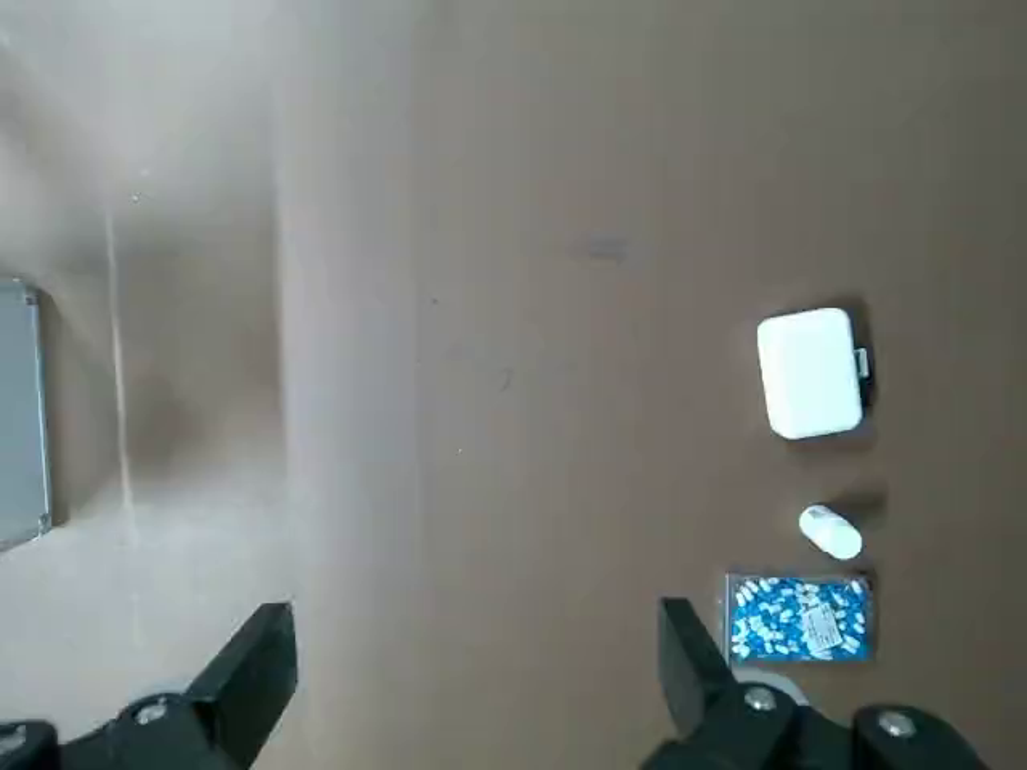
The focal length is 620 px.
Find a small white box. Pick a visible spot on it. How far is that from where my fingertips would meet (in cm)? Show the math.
Where the fingertips would meet: at (481, 605), depth ≈ 15.6 cm
Small white box: at (807, 348), depth ≈ 52.7 cm
Forward = object depth − fingertip depth = 52.7 − 15.6 = 37.1 cm
Right of the fingertips ≈ 25.8 cm
Down from the fingertips ≈ -8.8 cm
Total distance = √(forward² + right² + down²) = √(37.1² + 25.8² + (-8.8)²) = 46.0 cm
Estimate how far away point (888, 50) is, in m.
0.54
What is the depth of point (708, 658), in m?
0.11
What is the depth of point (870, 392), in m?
0.56
